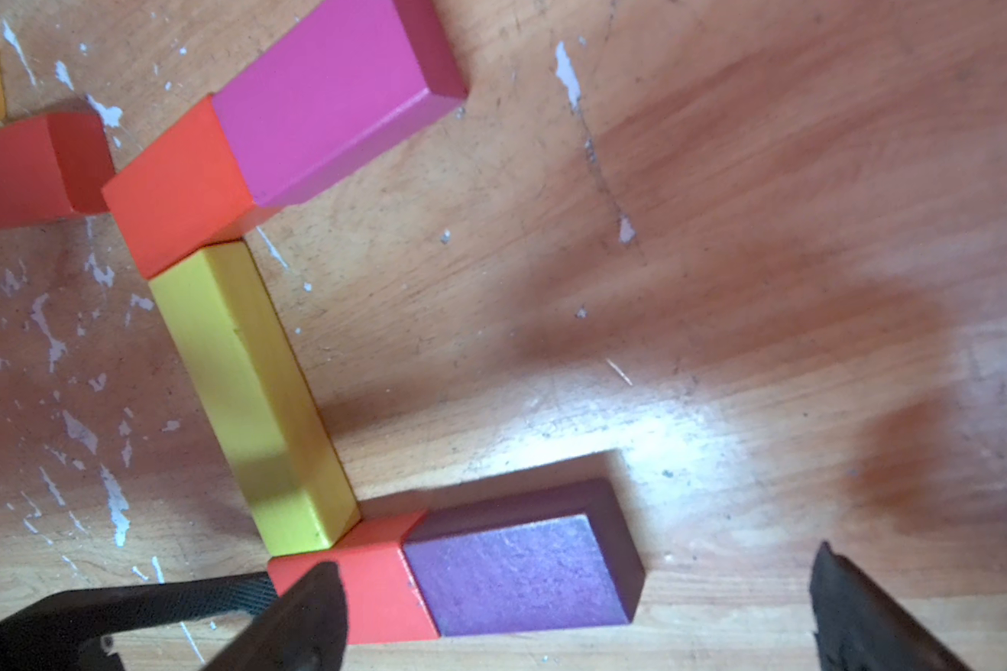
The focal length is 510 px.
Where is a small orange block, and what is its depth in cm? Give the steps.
Position in the image: (389, 615)
Opposite edges: (346, 534), (357, 644)
Span in the image = √((357 - 346)² + (644 - 534)²) = 111 px
Actual span ≈ 3.3 cm
Distance = focal length × actual span / span in the image = 510 × 3.3 / 111 = 15.2 cm
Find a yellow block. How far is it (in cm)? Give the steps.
Position in the image: (210, 293)
Opposite edges: (210, 422), (304, 380)
Span in the image = √((304 - 210)² + (422 - 380)²) = 103 px
Actual span ≈ 3.1 cm
Distance = focal length × actual span / span in the image = 510 × 3.1 / 103 = 15.3 cm
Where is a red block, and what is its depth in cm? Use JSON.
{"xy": [37, 169], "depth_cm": 15.8}
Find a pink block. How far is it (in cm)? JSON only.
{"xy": [358, 77], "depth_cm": 10.9}
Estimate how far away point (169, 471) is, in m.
0.198
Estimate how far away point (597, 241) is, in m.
0.114
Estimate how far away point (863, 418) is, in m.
0.102
